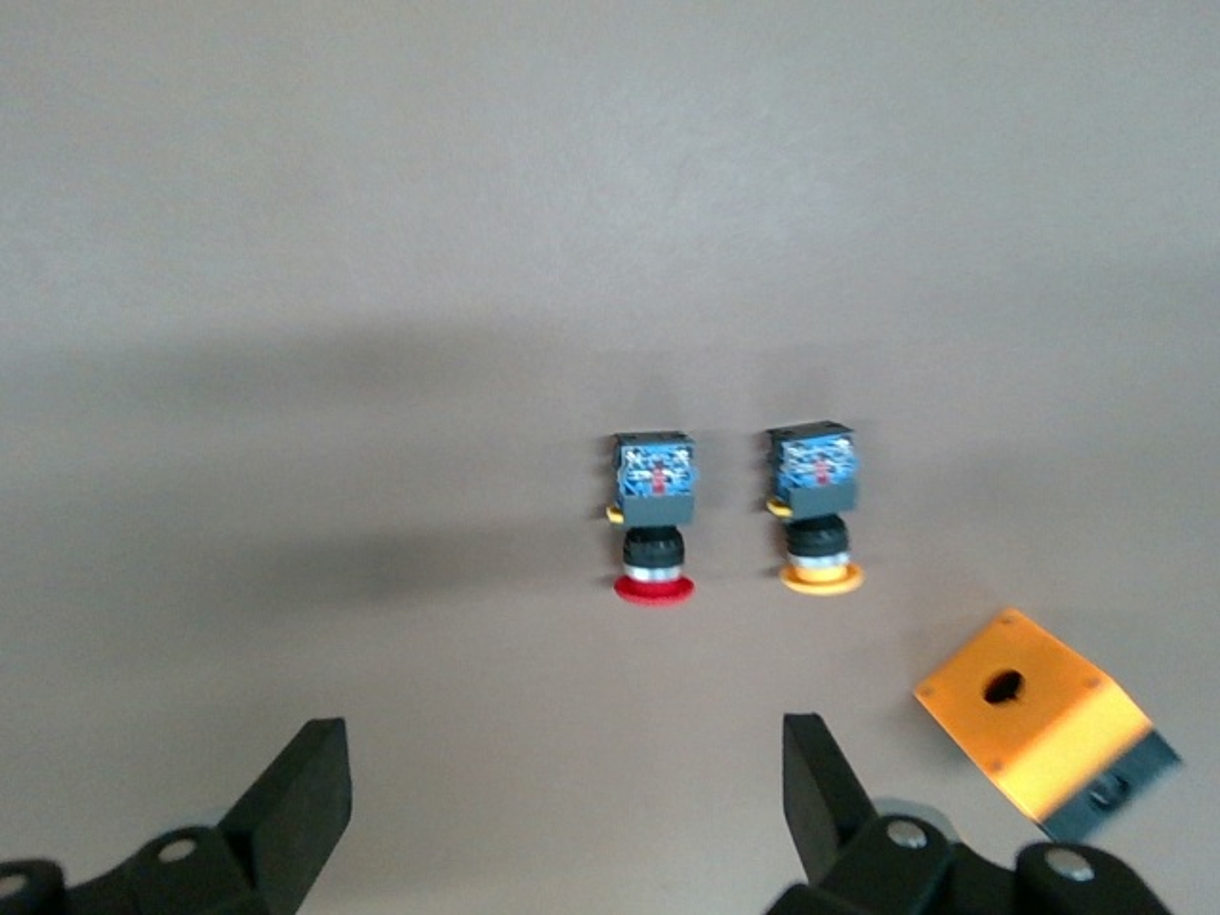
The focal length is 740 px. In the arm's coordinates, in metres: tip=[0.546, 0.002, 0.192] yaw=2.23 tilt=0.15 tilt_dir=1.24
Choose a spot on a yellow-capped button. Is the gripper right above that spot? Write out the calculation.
Yellow-capped button: at (814, 506)
Going straight down, the gripper lands at: (553, 489)
Offset right in the picture ≈ 0.119 m
Offset up in the picture ≈ -0.005 m
Picture right, in the arm's axes = (cos(yaw), sin(yaw)) = (cos(2.23), sin(2.23)) = (-0.612, 0.790)
Picture up, in the arm's axes = (-sin(yaw), cos(yaw)) = (-0.790, -0.612)
Move = offset right * picture right + offset up * picture up = 0.119 * (-0.612, 0.790) + (-0.005) * (-0.790, -0.612) = (-0.069, 0.097) m
Goal = tip + move = (0.546, 0.002) + (-0.069, 0.097) = (0.477, 0.099) m
Length of the move = sqrt((-0.069)^2 + 0.097^2) = 0.119 m
Lined up (within 0.02 m)? 0.119 >= 0.02, so no
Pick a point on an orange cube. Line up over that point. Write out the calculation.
Orange cube: at (1030, 713)
Going straight down, the gripper lands at: (553, 489)
Offset right in the picture ≈ 0.218 m
Offset up in the picture ≈ -0.102 m
Picture right, in the arm's axes = (cos(yaw), sin(yaw)) = (cos(2.23), sin(2.23)) = (-0.612, 0.790)
Picture up, in the arm's axes = (-sin(yaw), cos(yaw)) = (-0.790, -0.612)
Move = offset right * picture right + offset up * picture up = 0.218 * (-0.612, 0.790) + (-0.102) * (-0.790, -0.612) = (-0.053, 0.235) m
Goal = tip + move = (0.546, 0.002) + (-0.053, 0.235) = (0.493, 0.237) m
Length of the move = sqrt((-0.053)^2 + 0.235^2) = 0.241 m
Already lined up (within 0.02 m)? 0.241 >= 0.02, so no
